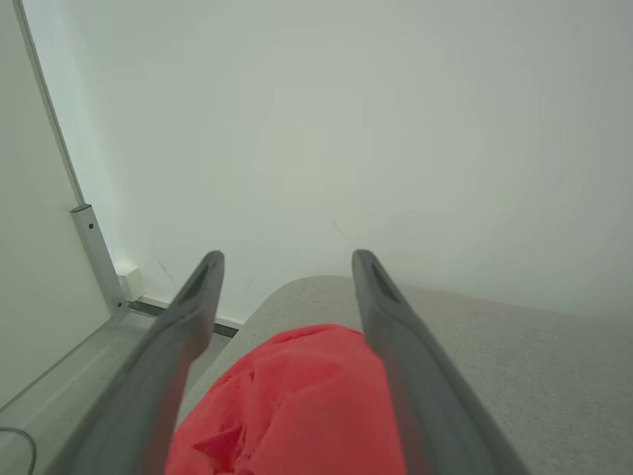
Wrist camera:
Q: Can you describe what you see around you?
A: My two grey gripper fingers are pointing at a crumpled piece of red, fabric-like material, with a grey speckled surface behind it. Beyond that is a plain pale wall, and on the left there is a whitish panel with a metal post at its edge. Part of a thin cable shows in the lower left corner.
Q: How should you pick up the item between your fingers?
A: Pinch a raised fold of the soft red material gently and lift slowly, so it doesn't slip or snag.
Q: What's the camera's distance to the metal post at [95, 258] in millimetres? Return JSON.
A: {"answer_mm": 702}
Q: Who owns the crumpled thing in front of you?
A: I can't tell who owns it, as nothing I can see in the photo shows that.
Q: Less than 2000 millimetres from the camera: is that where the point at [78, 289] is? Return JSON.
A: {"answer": true}
